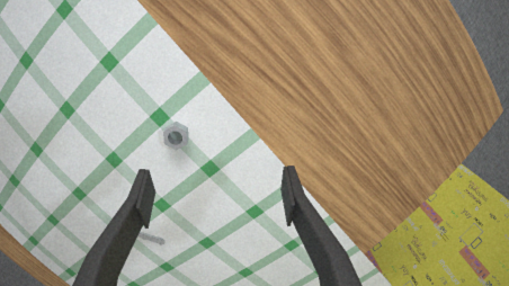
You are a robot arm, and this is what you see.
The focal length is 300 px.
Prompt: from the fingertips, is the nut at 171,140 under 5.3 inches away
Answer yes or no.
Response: Yes.

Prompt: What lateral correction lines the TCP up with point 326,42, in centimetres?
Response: 7.3 centimetres right.

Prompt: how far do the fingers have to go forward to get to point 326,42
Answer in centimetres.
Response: 7.1 centimetres.

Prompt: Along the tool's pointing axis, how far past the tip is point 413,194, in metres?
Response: 0.035 metres.

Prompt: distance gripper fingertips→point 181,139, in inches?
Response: 2.3 inches.

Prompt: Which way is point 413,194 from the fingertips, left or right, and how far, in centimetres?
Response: 17.3 centimetres right.

